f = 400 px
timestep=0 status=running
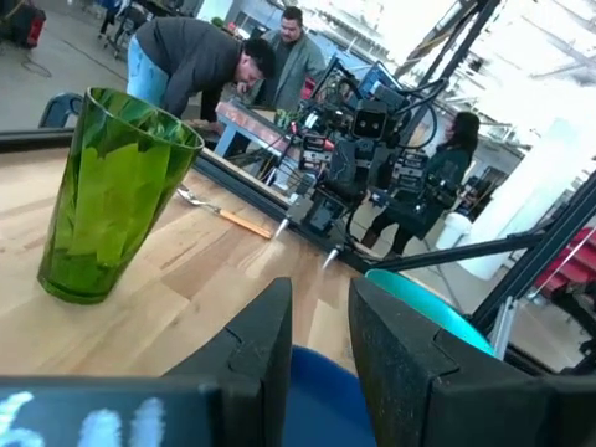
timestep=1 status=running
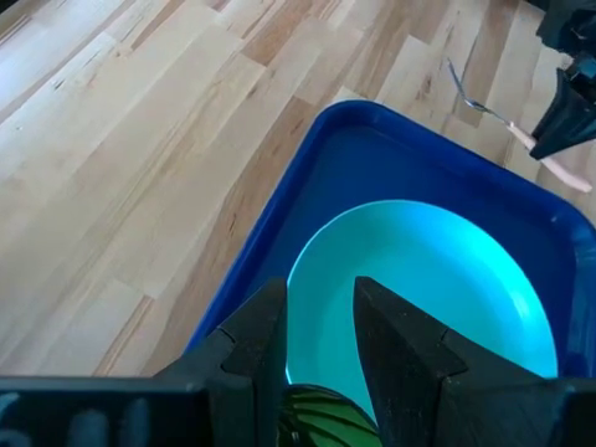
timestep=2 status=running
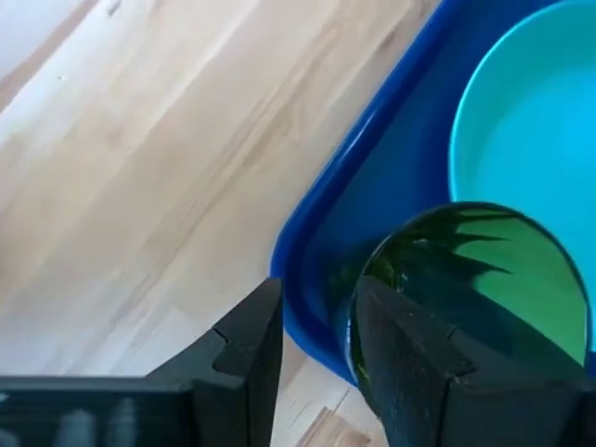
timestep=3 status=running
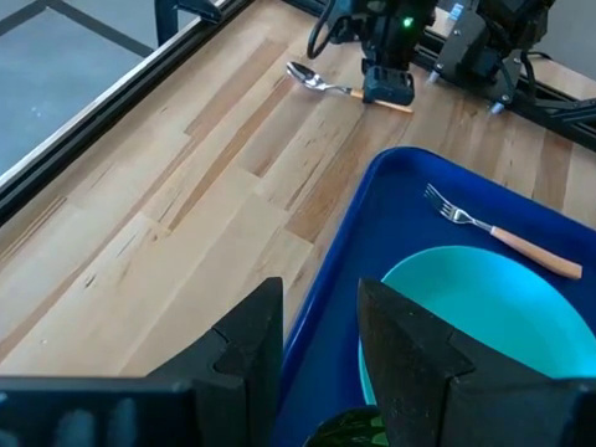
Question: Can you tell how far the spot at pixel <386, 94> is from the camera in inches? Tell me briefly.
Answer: 18.0 inches.

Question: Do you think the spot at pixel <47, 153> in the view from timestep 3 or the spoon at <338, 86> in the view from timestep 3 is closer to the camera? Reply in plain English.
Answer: Going with the spot at pixel <47, 153> in the view from timestep 3.

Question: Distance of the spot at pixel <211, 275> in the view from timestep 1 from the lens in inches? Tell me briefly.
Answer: Looks like 14.6 inches.

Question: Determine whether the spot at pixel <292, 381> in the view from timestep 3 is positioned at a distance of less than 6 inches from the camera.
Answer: nope

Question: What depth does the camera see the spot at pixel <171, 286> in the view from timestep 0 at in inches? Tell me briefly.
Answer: Depth: 16.3 inches.

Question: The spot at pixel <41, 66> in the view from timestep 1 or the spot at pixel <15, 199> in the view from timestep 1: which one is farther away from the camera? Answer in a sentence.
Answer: The spot at pixel <41, 66> in the view from timestep 1 is more distant.

